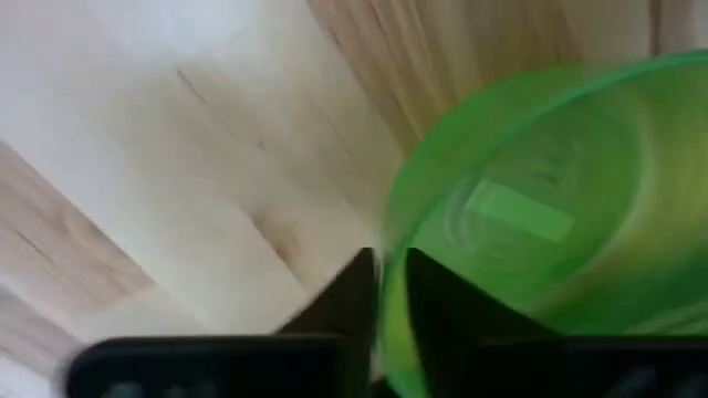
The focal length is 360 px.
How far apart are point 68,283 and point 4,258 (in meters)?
0.020

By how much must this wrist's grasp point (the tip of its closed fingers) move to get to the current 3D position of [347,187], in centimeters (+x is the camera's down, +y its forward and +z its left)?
(-2.4, 1.3, 1.3)

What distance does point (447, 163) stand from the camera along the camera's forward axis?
0.115m

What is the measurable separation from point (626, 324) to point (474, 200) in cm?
8.7

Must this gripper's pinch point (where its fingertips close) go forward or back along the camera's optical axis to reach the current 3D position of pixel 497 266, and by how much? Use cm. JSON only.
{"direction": "forward", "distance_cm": 3.0}

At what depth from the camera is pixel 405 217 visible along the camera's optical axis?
12.3cm

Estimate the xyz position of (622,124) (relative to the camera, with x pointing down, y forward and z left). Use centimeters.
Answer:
(-2.6, 11.7, -8.7)

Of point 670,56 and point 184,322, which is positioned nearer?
point 670,56

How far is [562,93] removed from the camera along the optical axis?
0.353ft

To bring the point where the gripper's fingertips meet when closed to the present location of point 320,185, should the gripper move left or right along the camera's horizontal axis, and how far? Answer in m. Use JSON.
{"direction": "left", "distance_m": 0.023}

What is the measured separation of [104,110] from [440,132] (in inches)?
3.95

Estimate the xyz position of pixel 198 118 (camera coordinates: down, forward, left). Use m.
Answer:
(-0.025, 0.106, 0.047)

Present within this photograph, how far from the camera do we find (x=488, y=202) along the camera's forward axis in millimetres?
125

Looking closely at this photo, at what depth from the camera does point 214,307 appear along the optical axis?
14.0 cm

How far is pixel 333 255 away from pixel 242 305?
0.042 m

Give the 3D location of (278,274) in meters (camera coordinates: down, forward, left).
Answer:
(0.027, 0.136, 0.030)

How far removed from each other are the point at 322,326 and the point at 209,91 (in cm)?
7.7

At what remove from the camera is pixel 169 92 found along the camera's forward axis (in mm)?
101

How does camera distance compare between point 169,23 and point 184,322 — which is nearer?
point 169,23

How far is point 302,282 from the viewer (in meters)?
0.139

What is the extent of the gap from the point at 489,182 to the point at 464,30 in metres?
0.049

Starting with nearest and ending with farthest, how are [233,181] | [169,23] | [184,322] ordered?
[169,23] < [233,181] < [184,322]

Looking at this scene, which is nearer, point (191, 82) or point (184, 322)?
point (191, 82)

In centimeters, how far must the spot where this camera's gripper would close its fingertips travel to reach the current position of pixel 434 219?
2.7

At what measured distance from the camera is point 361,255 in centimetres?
9.8

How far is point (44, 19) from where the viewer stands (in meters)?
0.089

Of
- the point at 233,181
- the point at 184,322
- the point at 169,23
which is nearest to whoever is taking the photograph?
the point at 169,23
